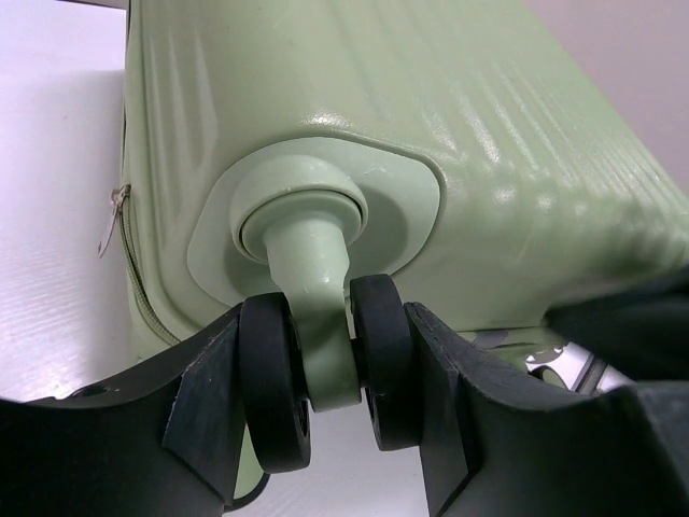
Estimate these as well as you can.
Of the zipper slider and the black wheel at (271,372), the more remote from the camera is the zipper slider.
